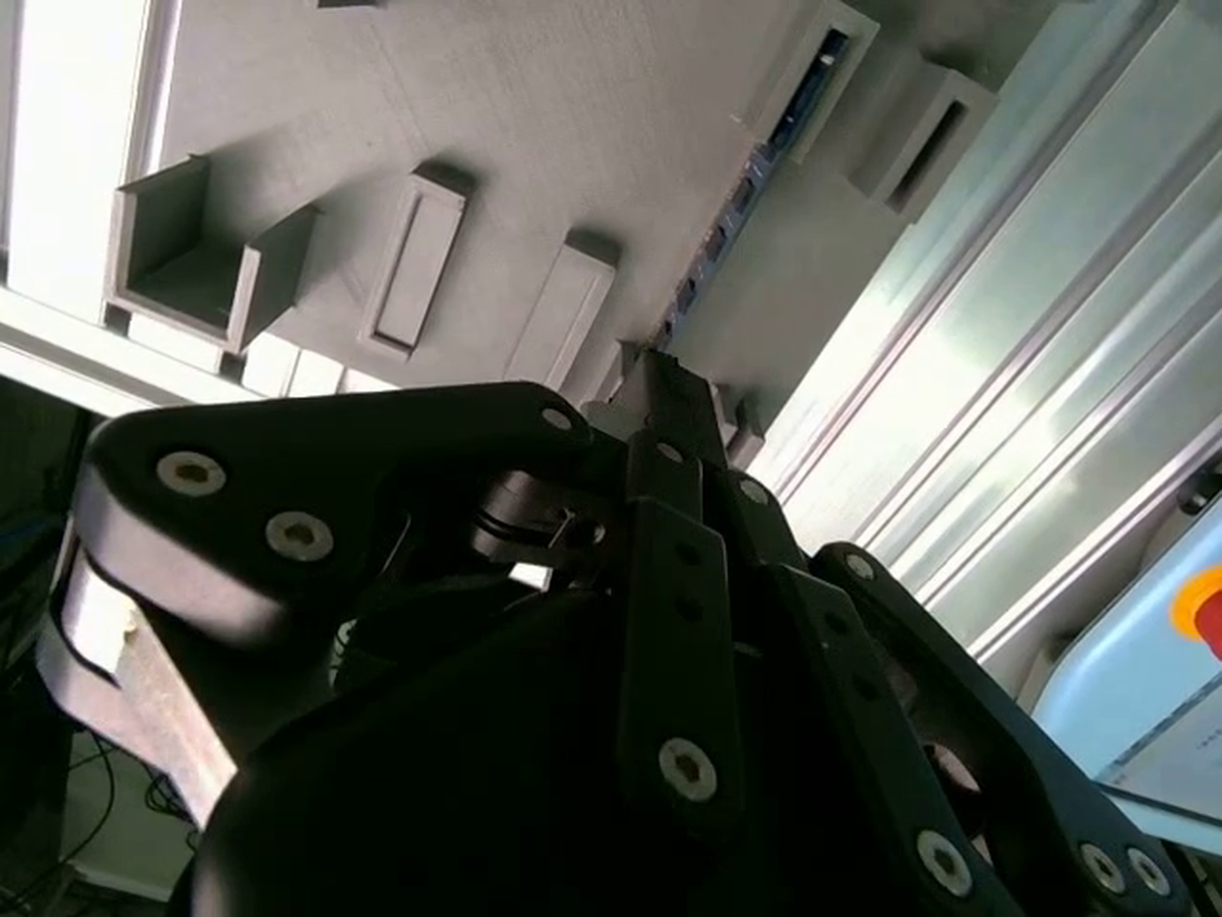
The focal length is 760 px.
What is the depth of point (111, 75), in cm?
21.4
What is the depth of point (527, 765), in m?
0.066
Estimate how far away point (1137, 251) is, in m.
0.231
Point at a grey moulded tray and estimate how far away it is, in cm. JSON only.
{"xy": [218, 287], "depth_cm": 22.4}
